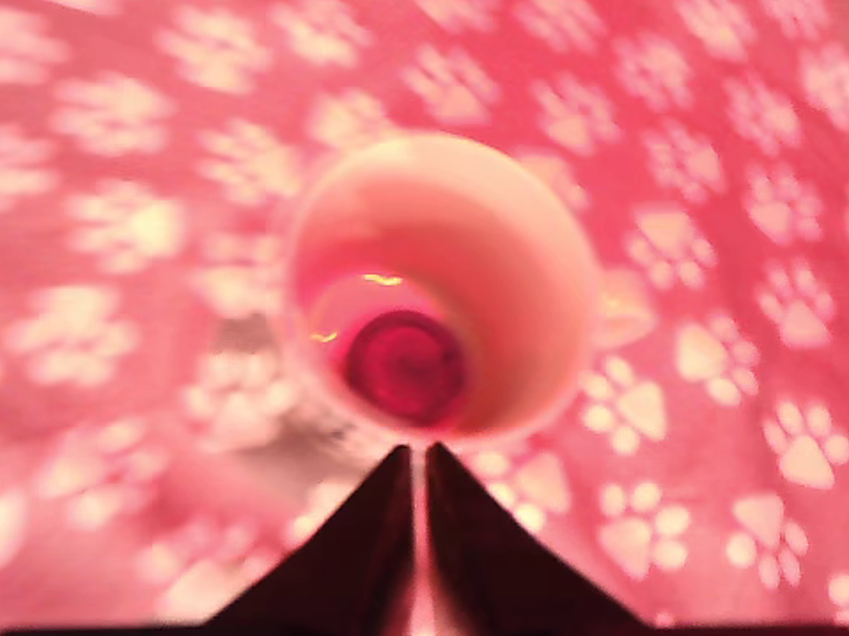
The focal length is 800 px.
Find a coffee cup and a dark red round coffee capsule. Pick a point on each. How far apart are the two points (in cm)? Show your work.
Coffee cup: pixel (523, 240), depth ≈ 22.4 cm
Dark red round coffee capsule: pixel (408, 365), depth ≈ 26.7 cm
Difference across the image ≈ 5.0 cm
Depth difference = 26.7 − 22.4 = 4.3 cm
Straight-line distance = √(difference across the image² + depth difference²) = √(5.0² + 4.3²) = 6.6 cm
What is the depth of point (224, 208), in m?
0.274
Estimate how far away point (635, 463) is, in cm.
27.3
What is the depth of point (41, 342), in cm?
24.7
